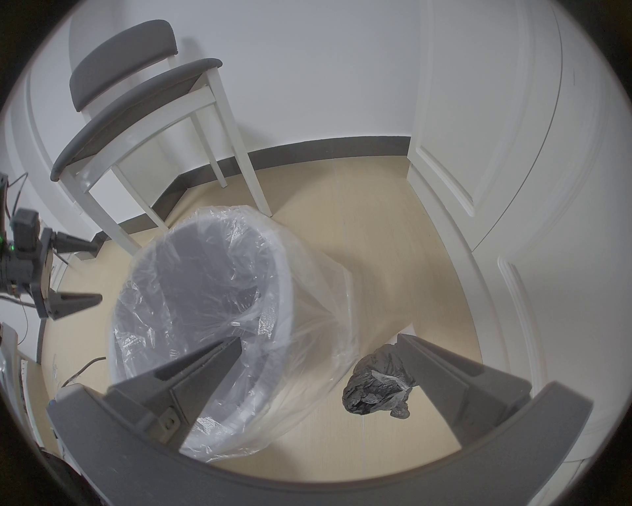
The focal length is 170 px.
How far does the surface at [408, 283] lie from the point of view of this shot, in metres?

0.35

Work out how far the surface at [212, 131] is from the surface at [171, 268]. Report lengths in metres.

0.72

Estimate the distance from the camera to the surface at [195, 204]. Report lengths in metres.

0.66

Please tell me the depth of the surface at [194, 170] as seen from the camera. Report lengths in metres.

0.69

